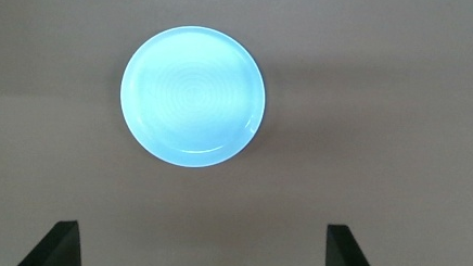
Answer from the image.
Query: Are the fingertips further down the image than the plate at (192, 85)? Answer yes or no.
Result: Yes.
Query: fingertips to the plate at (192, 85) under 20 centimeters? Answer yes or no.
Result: No.
